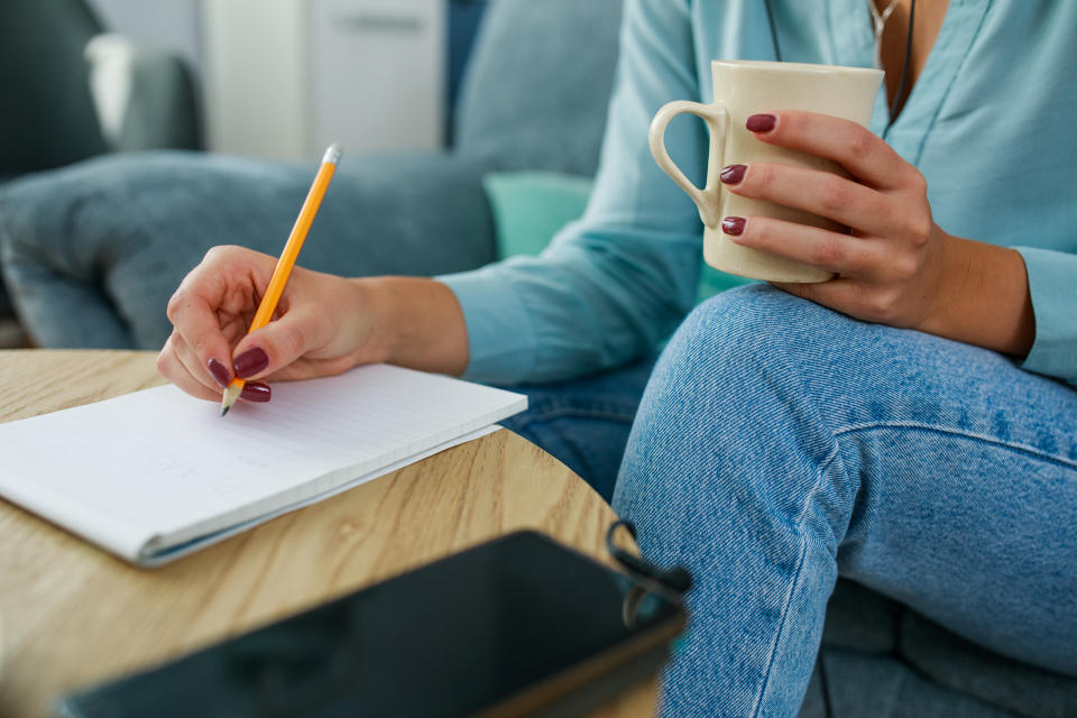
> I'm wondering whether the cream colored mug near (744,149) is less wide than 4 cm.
Nope
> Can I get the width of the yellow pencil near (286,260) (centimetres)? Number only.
0.7
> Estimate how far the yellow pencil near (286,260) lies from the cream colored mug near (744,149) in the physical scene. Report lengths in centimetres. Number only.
24.1
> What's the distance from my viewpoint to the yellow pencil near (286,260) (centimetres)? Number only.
66.9
